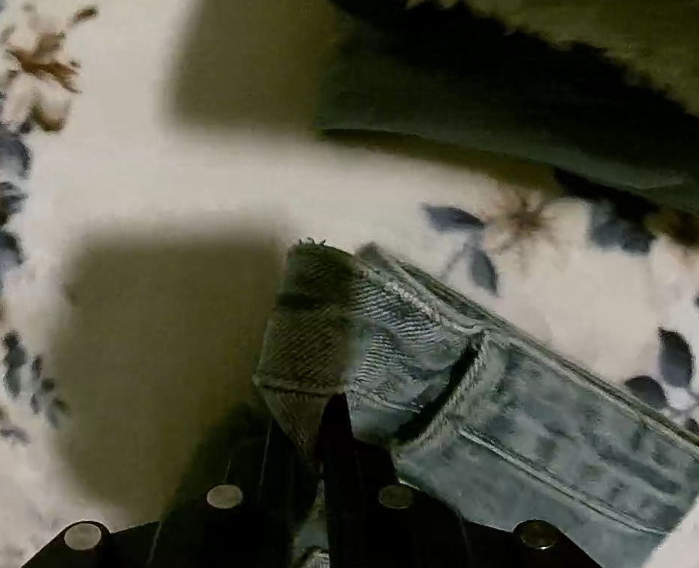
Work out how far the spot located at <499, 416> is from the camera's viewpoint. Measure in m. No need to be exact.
0.16

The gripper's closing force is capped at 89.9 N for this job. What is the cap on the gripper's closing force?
89.9 N

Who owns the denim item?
The photo doesn't show who owns it.

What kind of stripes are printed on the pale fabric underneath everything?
No stripes; it has a floral print.

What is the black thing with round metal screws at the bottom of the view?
The robot's gripper.

